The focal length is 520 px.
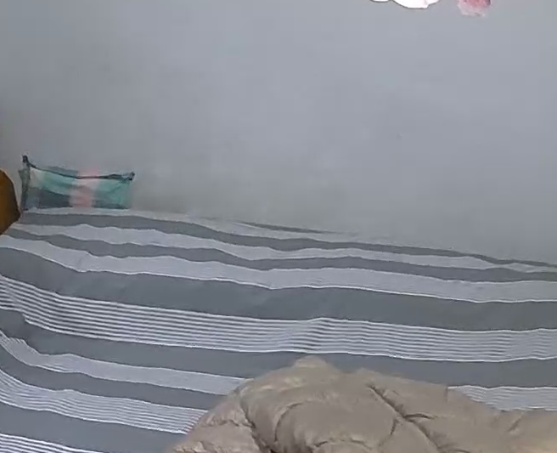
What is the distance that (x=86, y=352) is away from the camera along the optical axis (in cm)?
105.1

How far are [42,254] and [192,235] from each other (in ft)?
1.40

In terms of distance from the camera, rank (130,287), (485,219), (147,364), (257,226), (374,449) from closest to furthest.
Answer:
1. (374,449)
2. (147,364)
3. (130,287)
4. (257,226)
5. (485,219)

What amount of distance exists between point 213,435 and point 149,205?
51.52 inches

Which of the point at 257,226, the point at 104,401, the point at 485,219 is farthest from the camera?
the point at 485,219

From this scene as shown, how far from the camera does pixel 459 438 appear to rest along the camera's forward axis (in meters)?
0.48

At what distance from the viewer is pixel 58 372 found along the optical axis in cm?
93.1

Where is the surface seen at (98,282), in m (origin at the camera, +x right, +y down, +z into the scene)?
(-0.422, 0.126, 1.176)

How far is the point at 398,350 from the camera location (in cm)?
116.0

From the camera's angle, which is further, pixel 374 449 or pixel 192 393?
pixel 192 393

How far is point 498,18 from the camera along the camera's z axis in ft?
6.13

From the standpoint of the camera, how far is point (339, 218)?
191.2 cm

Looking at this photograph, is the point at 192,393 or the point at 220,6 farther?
the point at 220,6

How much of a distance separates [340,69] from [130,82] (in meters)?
0.75

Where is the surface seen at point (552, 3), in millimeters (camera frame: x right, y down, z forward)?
(1173, -973, 1846)

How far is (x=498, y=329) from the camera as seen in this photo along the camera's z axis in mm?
1240

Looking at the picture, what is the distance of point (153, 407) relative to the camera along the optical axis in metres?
0.85

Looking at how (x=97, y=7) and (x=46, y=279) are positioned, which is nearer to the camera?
(x=46, y=279)

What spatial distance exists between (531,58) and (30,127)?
195.6cm

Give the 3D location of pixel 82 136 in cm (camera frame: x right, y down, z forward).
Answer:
(-68.9, -34.7, 179.8)

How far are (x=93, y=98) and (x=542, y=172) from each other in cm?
173.5

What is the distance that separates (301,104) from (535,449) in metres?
1.48

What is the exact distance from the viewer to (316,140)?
6.154 ft
